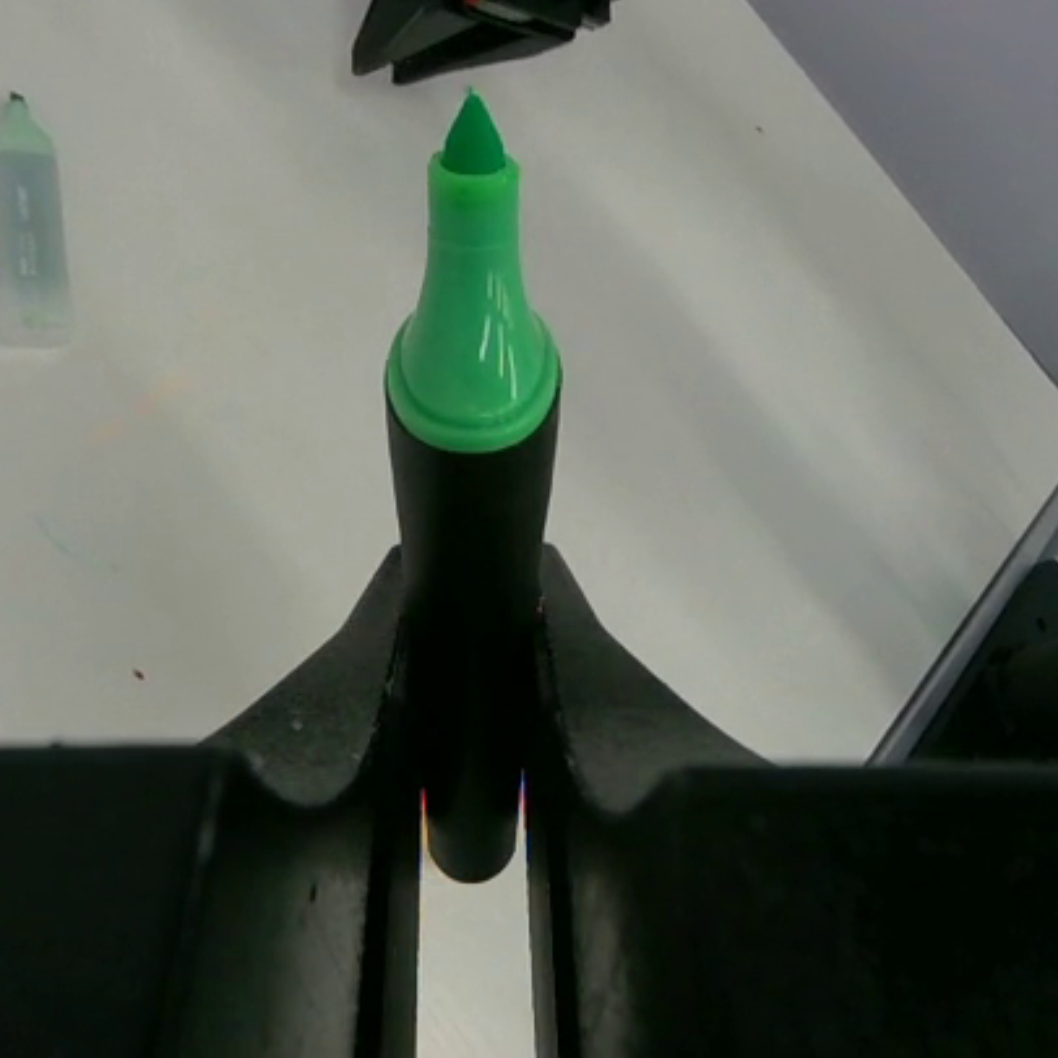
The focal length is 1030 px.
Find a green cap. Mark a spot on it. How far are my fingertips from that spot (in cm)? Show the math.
Where the fingertips would meet: at (472, 566), depth ≈ 14.9 cm
Green cap: at (472, 363), depth ≈ 8.9 cm
Forward = object depth - fingertip depth = 8.9 - 14.9 = -6.0 cm
Right of the fingertips ≈ 0.1 cm
Down from the fingertips ≈ -2.5 cm
Distance = √(forward² + right² + down²) = √((-6.0)² + 0.1² + (-2.5)²) = 6.5 cm
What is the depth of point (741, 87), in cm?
62.0
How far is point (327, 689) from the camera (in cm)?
9.6
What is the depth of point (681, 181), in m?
0.55
